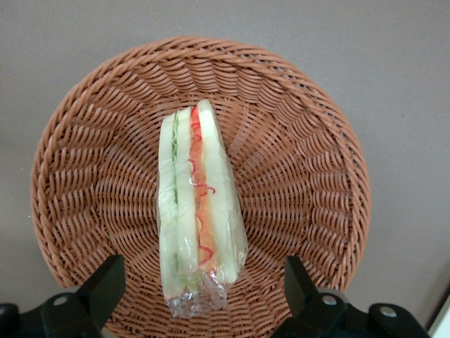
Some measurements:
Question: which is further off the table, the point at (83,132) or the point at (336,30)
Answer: The point at (83,132).

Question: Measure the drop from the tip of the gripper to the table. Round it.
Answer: 0.13m.

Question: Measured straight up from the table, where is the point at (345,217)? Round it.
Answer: 0.05m.

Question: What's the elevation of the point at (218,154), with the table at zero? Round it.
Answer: 0.07m.

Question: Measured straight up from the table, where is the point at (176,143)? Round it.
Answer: 0.07m.

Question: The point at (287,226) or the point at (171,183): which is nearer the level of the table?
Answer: The point at (287,226).

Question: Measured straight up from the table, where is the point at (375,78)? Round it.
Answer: 0.00m.

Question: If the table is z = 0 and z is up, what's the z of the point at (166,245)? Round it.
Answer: 0.12m.

